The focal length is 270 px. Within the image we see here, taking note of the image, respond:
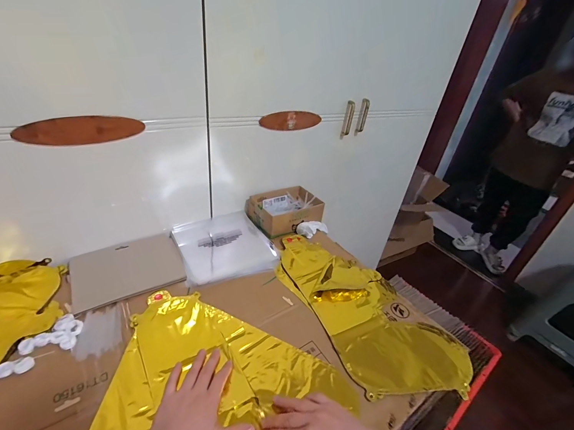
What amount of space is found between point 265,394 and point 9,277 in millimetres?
545

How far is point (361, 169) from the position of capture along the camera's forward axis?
138.4 centimetres

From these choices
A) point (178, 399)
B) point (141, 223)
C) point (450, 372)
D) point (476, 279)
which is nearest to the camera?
point (178, 399)

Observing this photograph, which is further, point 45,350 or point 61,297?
point 61,297

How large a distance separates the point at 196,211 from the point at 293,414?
0.521 metres

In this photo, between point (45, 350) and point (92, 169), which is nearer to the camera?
point (45, 350)

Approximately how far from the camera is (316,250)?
71.3 centimetres

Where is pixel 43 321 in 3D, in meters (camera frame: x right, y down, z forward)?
(-0.412, 0.180, 0.463)

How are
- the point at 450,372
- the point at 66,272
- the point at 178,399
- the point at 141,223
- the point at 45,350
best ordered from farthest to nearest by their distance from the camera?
the point at 141,223 > the point at 66,272 > the point at 450,372 > the point at 45,350 > the point at 178,399

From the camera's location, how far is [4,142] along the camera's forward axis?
45.8cm

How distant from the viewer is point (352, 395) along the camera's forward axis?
0.431 metres

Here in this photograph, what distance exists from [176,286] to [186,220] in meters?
0.215

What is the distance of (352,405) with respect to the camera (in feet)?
1.379

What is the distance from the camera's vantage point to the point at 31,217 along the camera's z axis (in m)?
0.520

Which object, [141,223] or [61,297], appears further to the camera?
[141,223]

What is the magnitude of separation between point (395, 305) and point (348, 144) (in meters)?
0.917

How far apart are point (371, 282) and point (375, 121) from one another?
852 mm

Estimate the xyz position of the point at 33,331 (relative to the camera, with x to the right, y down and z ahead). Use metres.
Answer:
(-0.414, 0.189, 0.447)

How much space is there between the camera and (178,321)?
496mm

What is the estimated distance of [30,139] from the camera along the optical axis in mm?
456

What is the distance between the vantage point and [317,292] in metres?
0.593

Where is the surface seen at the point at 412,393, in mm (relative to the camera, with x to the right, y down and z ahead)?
(203, 289, 447)

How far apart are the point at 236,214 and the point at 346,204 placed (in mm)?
819
